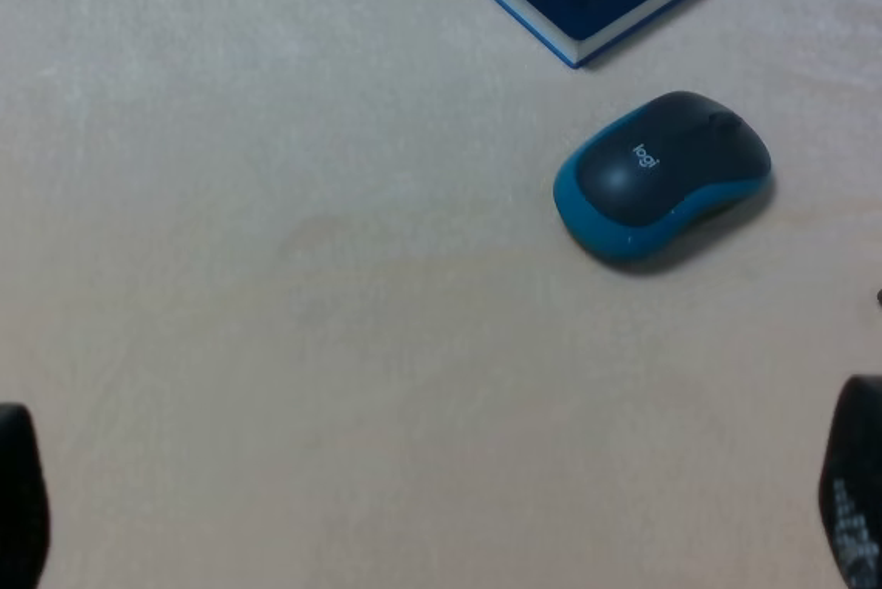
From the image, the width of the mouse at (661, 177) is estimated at 5.5 centimeters.
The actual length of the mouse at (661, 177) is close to 8.7 centimeters.
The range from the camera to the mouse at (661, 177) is 37.9 centimeters.
